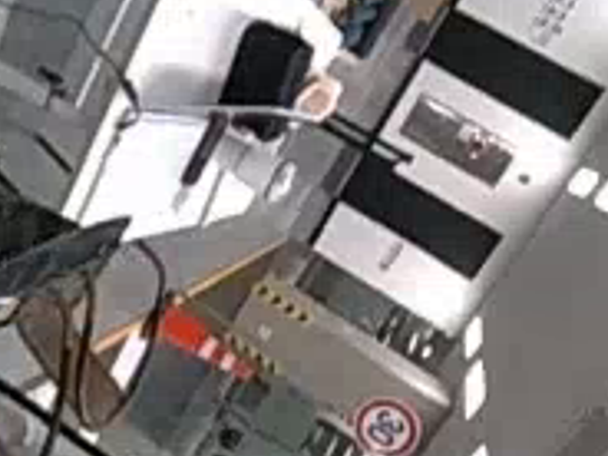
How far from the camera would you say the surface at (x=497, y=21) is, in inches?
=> 372.9 in
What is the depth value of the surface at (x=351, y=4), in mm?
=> 5061 mm
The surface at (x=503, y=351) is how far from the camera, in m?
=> 7.359 m
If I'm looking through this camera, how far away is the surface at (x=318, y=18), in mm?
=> 1800 mm
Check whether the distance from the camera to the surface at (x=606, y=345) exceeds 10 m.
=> no
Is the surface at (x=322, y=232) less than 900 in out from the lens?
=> yes
